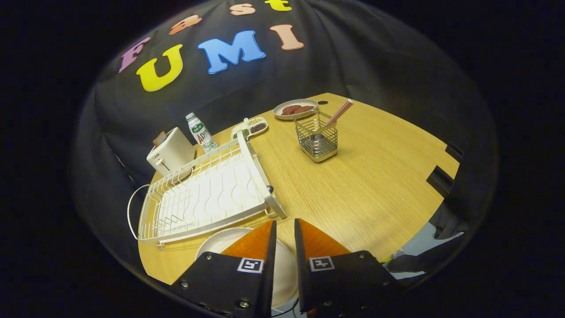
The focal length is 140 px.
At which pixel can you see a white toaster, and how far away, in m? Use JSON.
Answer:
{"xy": [171, 152], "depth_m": 0.359}

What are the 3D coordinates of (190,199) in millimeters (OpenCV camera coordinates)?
(-271, 114, 332)

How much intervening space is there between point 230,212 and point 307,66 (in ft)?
3.358

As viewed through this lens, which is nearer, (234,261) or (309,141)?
(234,261)

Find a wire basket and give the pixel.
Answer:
(316, 140)

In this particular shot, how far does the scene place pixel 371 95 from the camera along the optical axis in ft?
2.396

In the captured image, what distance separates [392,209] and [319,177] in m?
0.161

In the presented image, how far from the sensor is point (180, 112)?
1.913 feet

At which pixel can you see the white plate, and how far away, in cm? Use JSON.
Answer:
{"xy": [220, 244], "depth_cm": 20.3}

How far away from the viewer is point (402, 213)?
166 mm

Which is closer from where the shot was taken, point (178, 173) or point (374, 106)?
point (178, 173)

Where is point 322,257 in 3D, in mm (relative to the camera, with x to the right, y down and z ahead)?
(22, 65, 69)

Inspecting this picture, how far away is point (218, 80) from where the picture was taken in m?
0.593

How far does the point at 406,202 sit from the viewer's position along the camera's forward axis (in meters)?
0.177

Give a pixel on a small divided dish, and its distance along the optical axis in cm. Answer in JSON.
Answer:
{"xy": [252, 126], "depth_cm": 55.8}

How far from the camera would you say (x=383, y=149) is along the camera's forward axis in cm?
29.2

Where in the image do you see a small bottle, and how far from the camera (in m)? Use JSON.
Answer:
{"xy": [201, 131], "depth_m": 0.437}

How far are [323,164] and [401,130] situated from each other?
29.1 centimetres

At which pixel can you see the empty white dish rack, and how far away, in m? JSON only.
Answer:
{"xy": [207, 194], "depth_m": 0.332}

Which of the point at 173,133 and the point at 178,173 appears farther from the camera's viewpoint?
the point at 173,133

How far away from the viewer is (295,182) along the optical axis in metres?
0.296

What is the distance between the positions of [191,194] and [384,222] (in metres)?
0.464

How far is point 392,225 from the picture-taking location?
0.520ft
